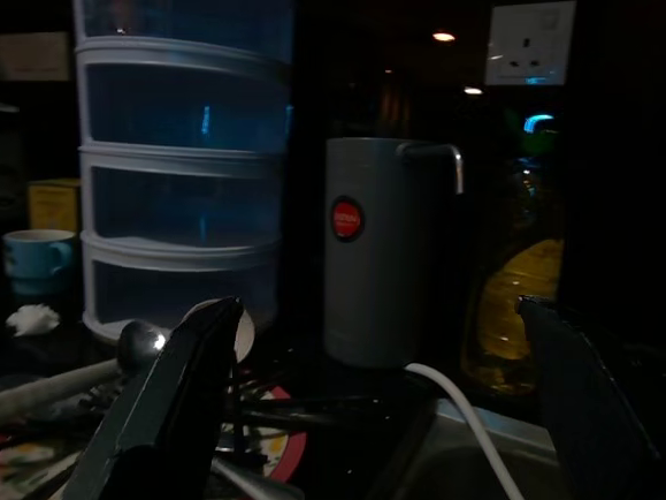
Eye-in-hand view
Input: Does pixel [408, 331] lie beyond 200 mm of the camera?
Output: Yep
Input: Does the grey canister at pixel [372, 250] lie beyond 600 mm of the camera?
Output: Nope
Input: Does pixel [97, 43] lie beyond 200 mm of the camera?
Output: Yep
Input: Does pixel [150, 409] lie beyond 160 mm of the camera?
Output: Nope
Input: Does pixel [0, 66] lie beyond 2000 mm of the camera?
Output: Nope
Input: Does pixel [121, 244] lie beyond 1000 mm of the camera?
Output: Nope
